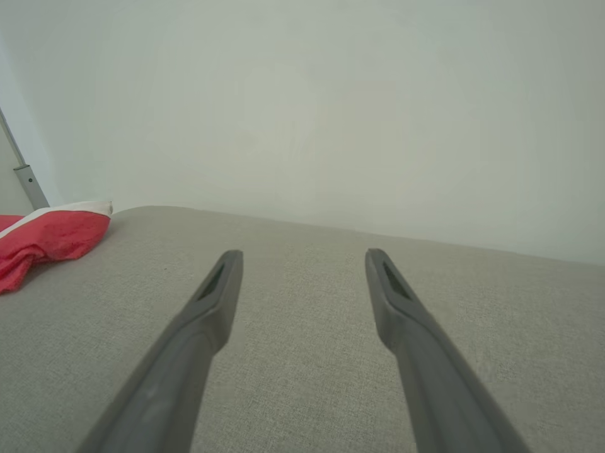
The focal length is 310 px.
(1) how far away is the surface at (x=570, y=153) from the camera in this shot
I need it in centimeters. A rough figure will do. Leave out the unit.
Solution: 44
(2) how far away is the surface at (x=75, y=43) from the camera in this shot
I need it in centimeters. A rough figure will do. Leave out the unit.
Solution: 76
(3) how far away is the surface at (x=90, y=365) from the camera in this shot
I need it in centimeters. A rough figure will do. Leave out the unit.
Solution: 28
(4) how far away is the surface at (x=560, y=348) from the camera in this shot
I need it in centimeters. A rough figure will do. Leave out the unit.
Solution: 25
(5) how far away is the surface at (x=398, y=124) from the camera in this shot
I need it in centimeters. A rough figure will do. Leave out the unit.
Solution: 52
(6) how far away is the surface at (x=310, y=357) from the camera in this shot
I need it in centimeters. A rough figure will do. Leave out the unit.
Solution: 26
